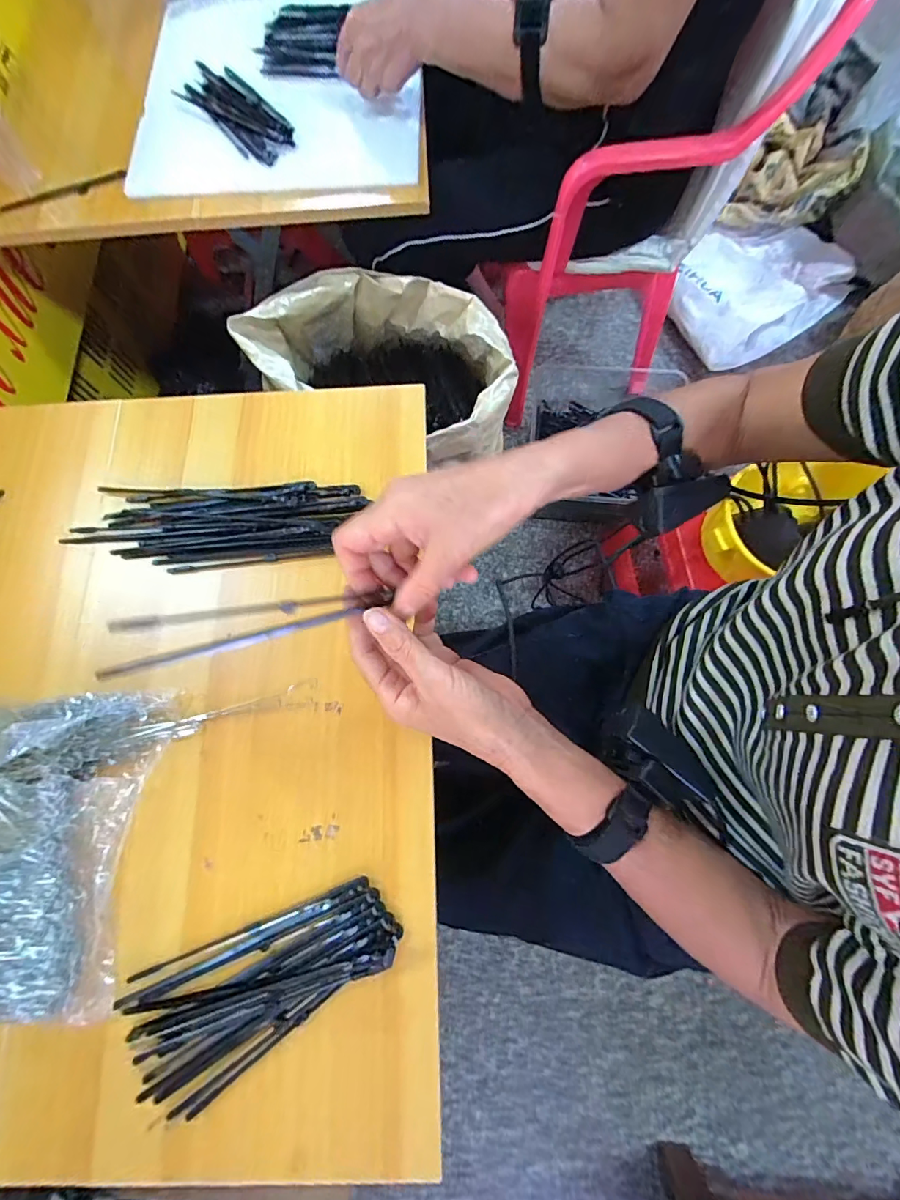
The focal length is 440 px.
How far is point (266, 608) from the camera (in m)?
0.263
